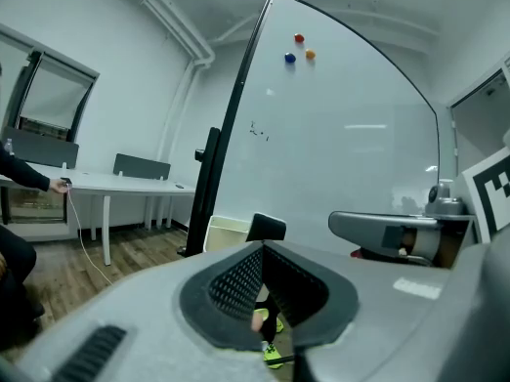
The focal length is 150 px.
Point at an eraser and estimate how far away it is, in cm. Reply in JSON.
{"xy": [267, 228], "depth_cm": 21.3}
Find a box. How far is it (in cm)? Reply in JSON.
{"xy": [224, 233], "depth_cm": 23.3}
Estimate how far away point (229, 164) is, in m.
0.29
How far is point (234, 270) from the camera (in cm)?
7.2
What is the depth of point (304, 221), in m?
0.32
